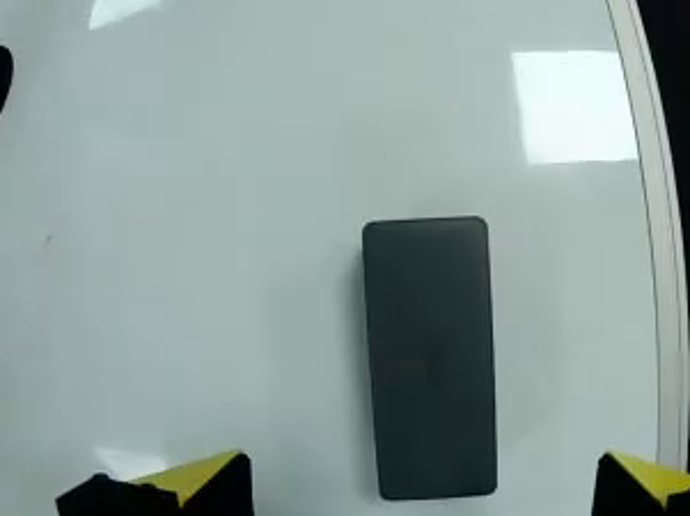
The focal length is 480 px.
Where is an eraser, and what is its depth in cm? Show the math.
Pixel: (427, 352)
Edge pixels: (424, 218), (436, 497)
Size in pixels = √((436 − 424)² + (497 − 218)²) = 279 px
True size ≈ 10.8 cm
Distance = focal length × true size / size in pixels = 480 × 10.8 / 279 = 18.6 cm
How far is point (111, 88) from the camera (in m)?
0.225
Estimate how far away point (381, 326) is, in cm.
17.7
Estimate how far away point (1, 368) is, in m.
0.230
